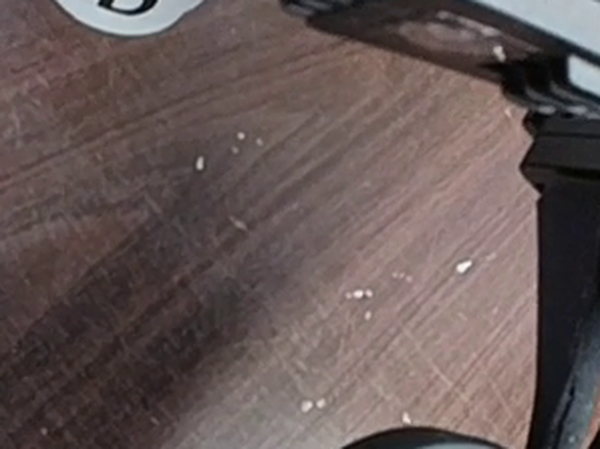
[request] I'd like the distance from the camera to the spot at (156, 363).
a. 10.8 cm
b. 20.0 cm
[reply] b
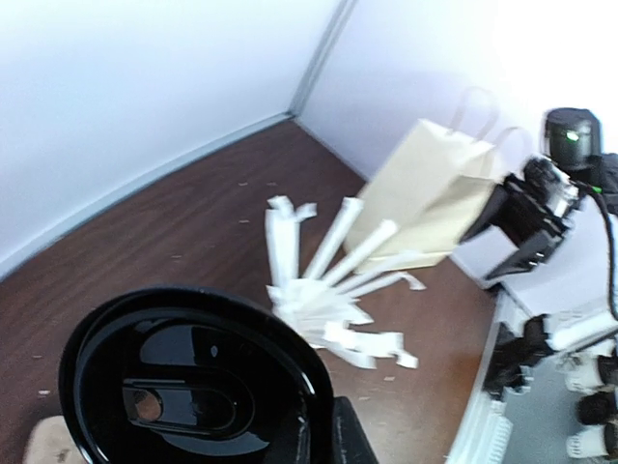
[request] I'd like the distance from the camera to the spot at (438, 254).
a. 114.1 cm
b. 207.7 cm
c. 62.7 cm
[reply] c
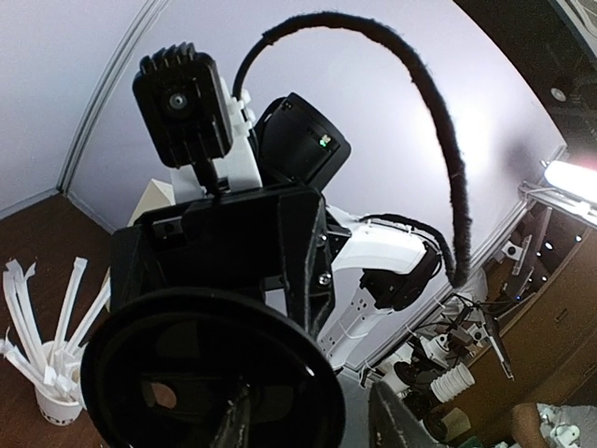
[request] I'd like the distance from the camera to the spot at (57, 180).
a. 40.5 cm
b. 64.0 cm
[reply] b
